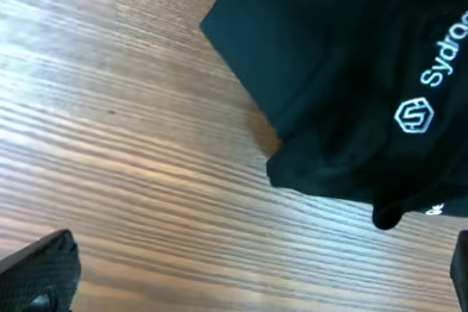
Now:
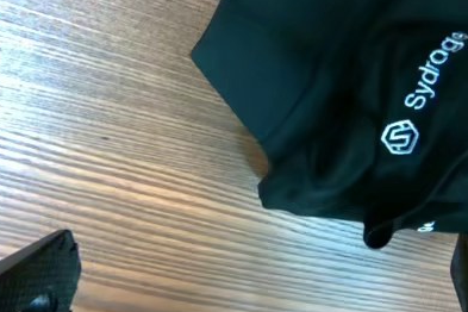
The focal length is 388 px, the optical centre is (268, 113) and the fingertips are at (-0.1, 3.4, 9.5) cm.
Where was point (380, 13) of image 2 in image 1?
out of view
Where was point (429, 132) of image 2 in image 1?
[445, 111]
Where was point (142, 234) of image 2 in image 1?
[147, 210]
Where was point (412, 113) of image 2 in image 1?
[428, 90]
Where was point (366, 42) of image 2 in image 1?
[384, 14]
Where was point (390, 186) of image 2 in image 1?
[401, 166]
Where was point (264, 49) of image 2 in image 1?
[277, 21]
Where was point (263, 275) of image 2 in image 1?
[267, 255]
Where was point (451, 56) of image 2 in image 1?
out of view
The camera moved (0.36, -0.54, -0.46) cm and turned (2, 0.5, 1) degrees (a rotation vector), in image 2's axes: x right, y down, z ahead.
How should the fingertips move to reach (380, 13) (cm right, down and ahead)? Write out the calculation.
In image 1: out of view, so can't triangulate
Estimated depth ≈ 17.7 cm
Right of the camera = (x - centre x) * depth / focal length = (380 - 268) * 17.7 / 388 = 5.1 cm
Down from the camera = (y - centre y) * depth / focal length = (13 - 113) * 17.7 / 388 = -4.6 cm
Offset = (right, down, depth) - fingertips = (5.1, -4.6, 17.7) - (-0.1, 3.4, 9.5) = (5.2, -8.0, 8.2) cm
Between the fingers? no
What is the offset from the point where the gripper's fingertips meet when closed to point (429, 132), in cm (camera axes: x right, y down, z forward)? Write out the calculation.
In image 1: (445, 111)
Lens distortion: small
Corrected for the turn = (445, 111) rotated by (-2, -0.5, -1) degrees = (441, 121)
Shift in x = 441 - 429 = 12 px
Pixels from centre = 441 - 268 = 173 px
Depth = (focal length * move right - pixels from centre * move ahead) / shift = (388 * 0.36 - 173 * (-0.46)) / 12 = (139.68 - (-79.58)) / 12 = 219.26 / 12 = 18.3 cm
Right of the camera = (x - centre x) * depth / focal length = (429 - 268) * 18.3 / 388 = 7.6 cm
Down from the camera = (y - centre y) * depth / focal length = (132 - 113) * 18.3 / 388 = 0.9 cm
Offset = (right, down, depth) - fingertips = (7.6, 0.9, 18.3) - (-0.1, 3.4, 9.5) = (7.7, -2.5, 8.8) cm
Between the fingers? no
